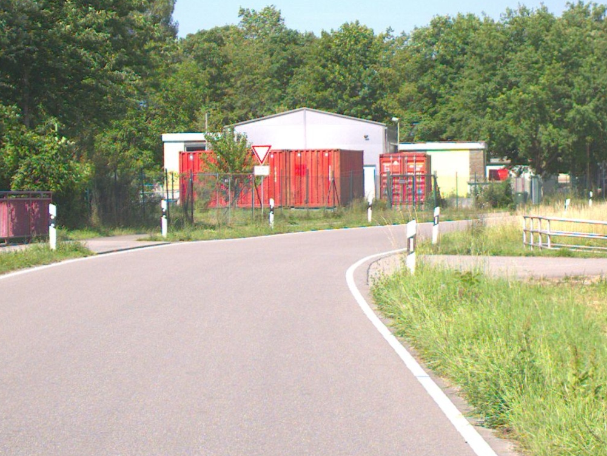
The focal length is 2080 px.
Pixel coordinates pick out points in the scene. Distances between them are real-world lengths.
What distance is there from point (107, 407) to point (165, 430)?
1364mm

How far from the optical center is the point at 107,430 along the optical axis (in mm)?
12725

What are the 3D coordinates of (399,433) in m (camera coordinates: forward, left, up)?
(12.84, -0.59, -1.25)

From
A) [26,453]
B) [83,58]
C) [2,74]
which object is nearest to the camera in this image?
[26,453]

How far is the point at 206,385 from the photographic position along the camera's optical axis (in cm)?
1561

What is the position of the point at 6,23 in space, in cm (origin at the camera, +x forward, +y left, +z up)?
(5899, 846, 575)

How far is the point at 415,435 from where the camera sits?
12.7 meters

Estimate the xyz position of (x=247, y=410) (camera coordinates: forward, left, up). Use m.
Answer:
(14.00, 0.38, -1.22)

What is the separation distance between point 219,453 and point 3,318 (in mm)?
11936

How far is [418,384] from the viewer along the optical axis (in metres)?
15.9

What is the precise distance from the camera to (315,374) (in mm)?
16623

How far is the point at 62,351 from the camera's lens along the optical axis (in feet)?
60.9

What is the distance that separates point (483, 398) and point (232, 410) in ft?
6.42

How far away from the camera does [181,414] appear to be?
13603 mm

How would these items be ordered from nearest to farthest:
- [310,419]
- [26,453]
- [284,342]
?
[26,453] < [310,419] < [284,342]

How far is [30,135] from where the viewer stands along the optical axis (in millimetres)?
56657

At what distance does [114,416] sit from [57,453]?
1749 millimetres

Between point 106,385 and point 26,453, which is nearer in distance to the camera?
point 26,453

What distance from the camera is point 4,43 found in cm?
5810

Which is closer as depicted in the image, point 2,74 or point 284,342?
point 284,342

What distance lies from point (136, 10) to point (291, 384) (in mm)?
48049

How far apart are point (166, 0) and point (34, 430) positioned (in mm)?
50061

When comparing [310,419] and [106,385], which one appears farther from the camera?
[106,385]
